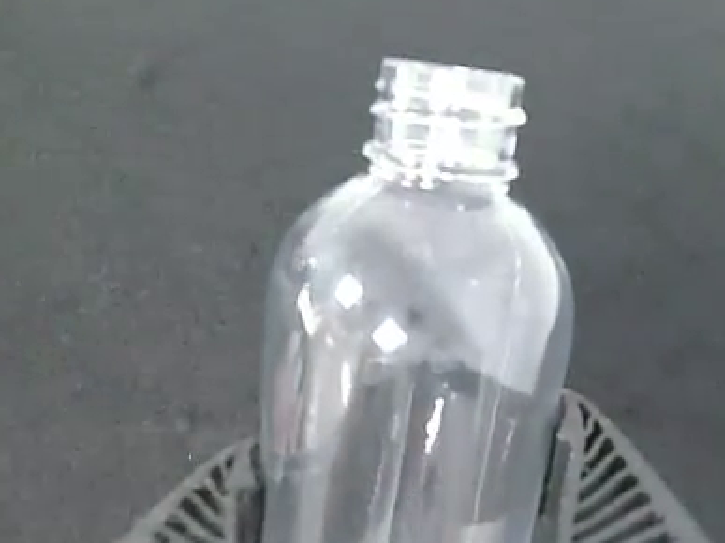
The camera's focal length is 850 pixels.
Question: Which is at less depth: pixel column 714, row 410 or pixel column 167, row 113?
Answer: pixel column 714, row 410

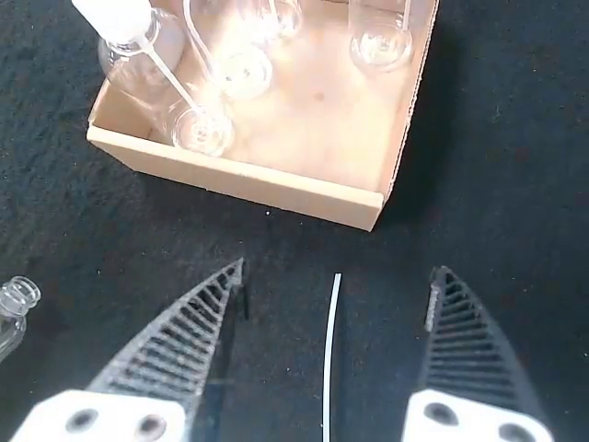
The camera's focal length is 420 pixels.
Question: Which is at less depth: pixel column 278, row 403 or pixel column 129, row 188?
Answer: pixel column 278, row 403

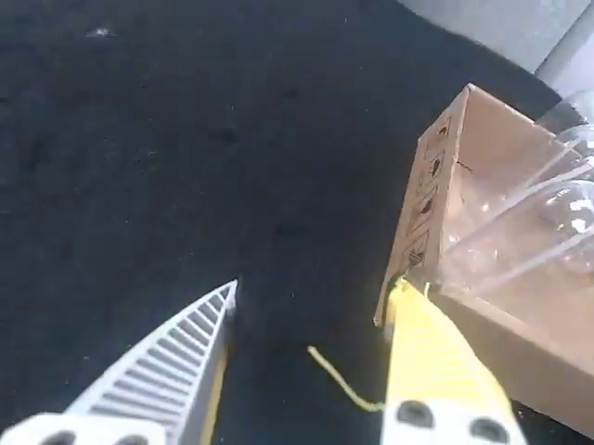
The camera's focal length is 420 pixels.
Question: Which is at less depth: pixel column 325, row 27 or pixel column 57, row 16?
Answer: pixel column 57, row 16

